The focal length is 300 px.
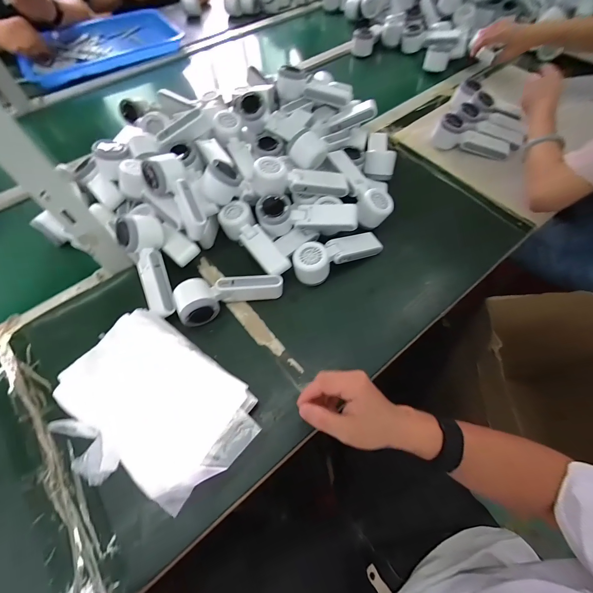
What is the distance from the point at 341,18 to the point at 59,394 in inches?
56.64

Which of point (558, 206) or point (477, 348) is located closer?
point (558, 206)

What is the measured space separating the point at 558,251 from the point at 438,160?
1.088ft

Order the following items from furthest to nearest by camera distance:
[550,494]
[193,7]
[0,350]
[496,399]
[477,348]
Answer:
[193,7], [477,348], [496,399], [0,350], [550,494]

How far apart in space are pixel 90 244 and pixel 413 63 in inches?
39.45

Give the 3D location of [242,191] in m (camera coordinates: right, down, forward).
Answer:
(-0.095, -0.184, 0.530)

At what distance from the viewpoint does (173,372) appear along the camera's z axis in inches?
16.22

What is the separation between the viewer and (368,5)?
3.175 feet

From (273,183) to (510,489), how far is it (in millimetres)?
531

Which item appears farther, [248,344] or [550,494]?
[248,344]

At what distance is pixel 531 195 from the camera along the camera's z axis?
0.564 meters

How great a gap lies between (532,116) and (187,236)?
729 millimetres

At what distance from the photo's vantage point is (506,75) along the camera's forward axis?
77.9 cm

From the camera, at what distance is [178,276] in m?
0.489

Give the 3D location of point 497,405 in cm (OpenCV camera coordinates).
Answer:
(39.6, 21.6, 59.4)

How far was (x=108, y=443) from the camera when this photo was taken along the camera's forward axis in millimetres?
358

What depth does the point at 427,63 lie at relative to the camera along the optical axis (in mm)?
851

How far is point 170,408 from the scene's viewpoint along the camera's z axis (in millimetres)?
390

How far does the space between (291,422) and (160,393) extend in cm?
17.9

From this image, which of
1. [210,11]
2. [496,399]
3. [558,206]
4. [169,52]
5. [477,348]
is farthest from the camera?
[210,11]

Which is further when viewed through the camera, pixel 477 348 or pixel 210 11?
pixel 210 11

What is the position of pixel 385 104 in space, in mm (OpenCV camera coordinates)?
(299, -645, 1011)

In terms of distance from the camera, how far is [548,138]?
532 millimetres
